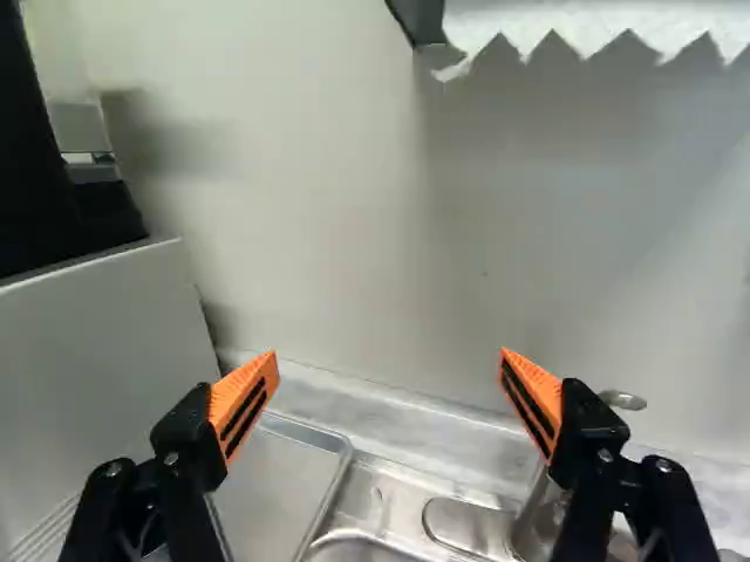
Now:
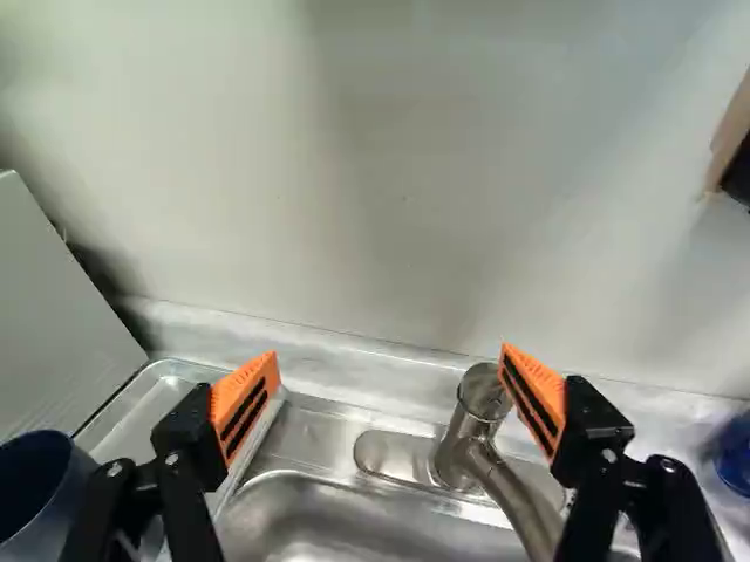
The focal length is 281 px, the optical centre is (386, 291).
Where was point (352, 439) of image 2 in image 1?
[419, 505]
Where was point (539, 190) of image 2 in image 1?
[605, 271]
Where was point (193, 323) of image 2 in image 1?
hidden
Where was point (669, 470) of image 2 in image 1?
on the gripper
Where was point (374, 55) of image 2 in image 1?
[472, 175]
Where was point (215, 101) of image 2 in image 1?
[343, 200]
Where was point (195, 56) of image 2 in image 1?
[336, 171]
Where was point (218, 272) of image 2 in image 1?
[308, 327]
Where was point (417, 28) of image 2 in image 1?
[507, 159]
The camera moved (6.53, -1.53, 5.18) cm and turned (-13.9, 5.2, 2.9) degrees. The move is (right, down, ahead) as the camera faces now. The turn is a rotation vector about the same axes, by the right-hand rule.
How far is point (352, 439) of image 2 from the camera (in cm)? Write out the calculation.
Same point in image 1: (419, 505)
Lens distortion: small
With the camera's turn undone = (419, 505) rotated by (13.9, -5.2, -2.9) degrees = (398, 410)
Disparity in x = 398 - 352 = 46 px
Pixels from centre = 398 - 386 = 12 px
Depth = (focal length * move right - pixels from centre * move ahead) / disparity = (281 * 6.53 - 12 * 5.18) / 46 = (1834.93 - 62.16) / 46 = 1772.77 / 46 = 38.5 cm
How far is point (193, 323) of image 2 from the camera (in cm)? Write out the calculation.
Same point in image 1: hidden, so can't triangulate
Depth ≈ 42.6 cm
